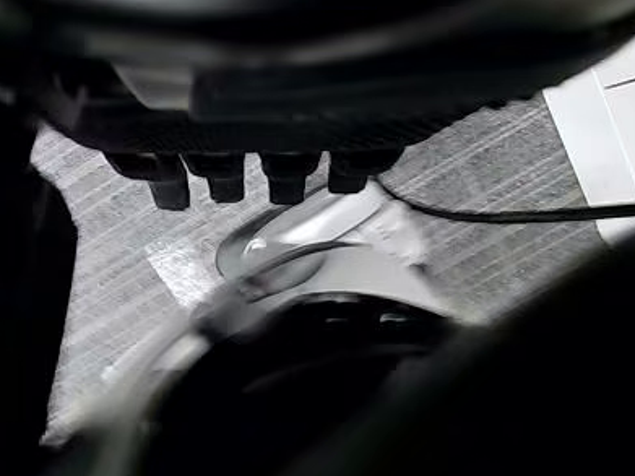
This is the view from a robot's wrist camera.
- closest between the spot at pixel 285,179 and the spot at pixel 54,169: the spot at pixel 285,179
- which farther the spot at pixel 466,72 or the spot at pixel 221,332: the spot at pixel 221,332
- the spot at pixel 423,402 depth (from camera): 2.3 inches
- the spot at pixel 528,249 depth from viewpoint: 24.1 inches
